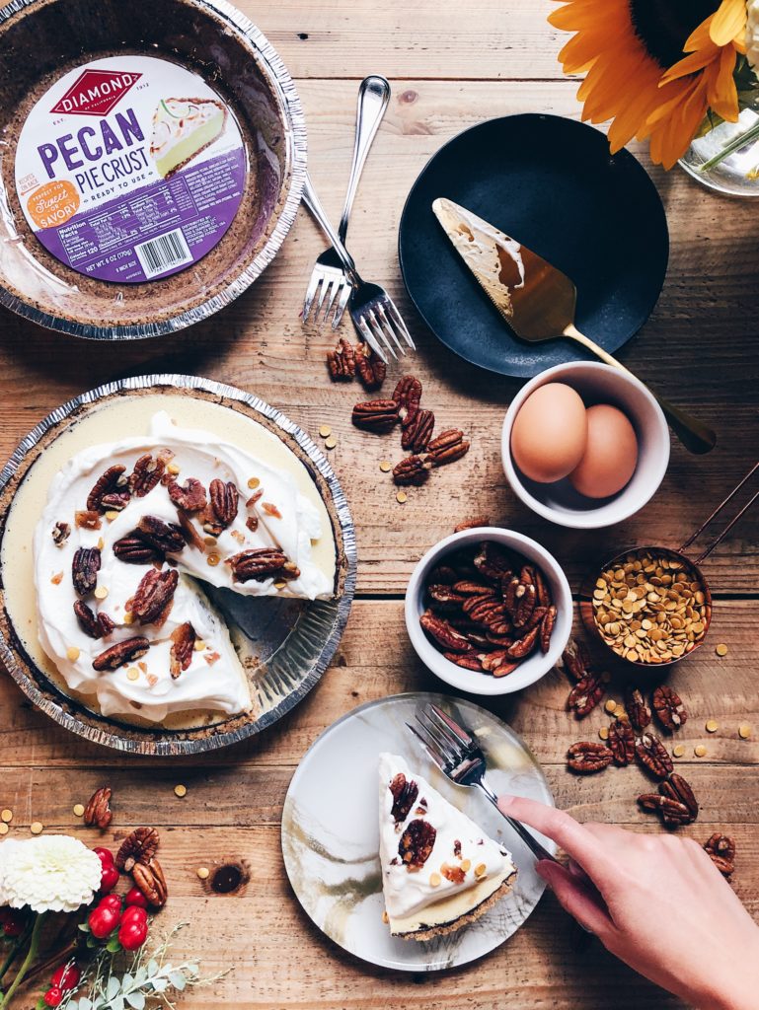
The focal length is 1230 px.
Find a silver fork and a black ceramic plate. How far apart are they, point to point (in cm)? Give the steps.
Silver fork: at (330, 259), depth ≈ 82.9 cm
Black ceramic plate: at (550, 221), depth ≈ 82.1 cm
Offset across the image ≈ 14.9 cm
Depth offset = 82.9 - 82.1 = 0.8 cm
Distance = sqrt(offset across the image^2 + depth offset^2) = sqrt(14.9^2 + 0.8^2) = 14.9 cm
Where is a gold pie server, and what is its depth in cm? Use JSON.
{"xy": [540, 301], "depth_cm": 81.2}
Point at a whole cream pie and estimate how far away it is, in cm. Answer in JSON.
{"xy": [161, 566], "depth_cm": 77.7}
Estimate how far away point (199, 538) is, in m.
0.769
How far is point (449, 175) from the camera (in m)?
0.812
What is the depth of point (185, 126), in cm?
82.4
